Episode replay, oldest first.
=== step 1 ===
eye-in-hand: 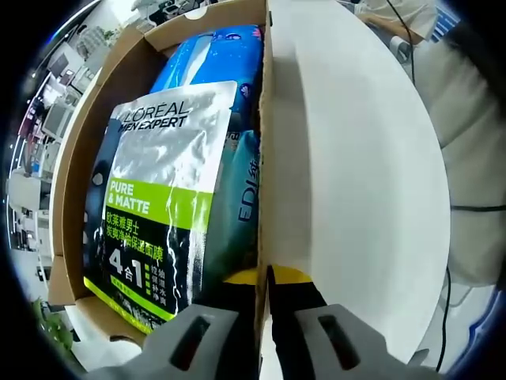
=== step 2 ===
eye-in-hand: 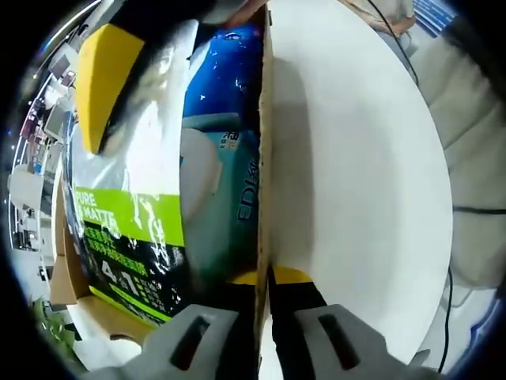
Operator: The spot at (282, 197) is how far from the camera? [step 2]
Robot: About 12.9 cm from the camera.
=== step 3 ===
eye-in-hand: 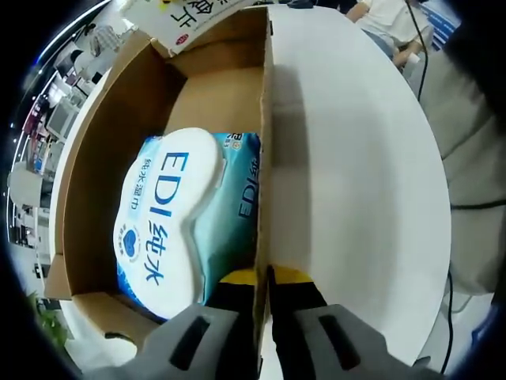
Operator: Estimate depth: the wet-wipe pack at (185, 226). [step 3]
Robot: I'd estimate 7.4 cm.
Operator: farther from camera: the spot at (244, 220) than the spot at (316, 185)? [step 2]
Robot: No
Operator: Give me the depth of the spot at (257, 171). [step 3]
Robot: About 10.3 cm.
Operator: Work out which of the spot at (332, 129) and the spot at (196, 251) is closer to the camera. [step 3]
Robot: I'd say the spot at (196, 251).
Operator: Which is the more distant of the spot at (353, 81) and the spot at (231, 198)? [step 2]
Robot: Probably the spot at (353, 81).
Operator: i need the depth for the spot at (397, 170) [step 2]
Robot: Its depth is about 11.9 cm.
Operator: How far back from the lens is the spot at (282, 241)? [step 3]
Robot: 12.5 cm from the camera.
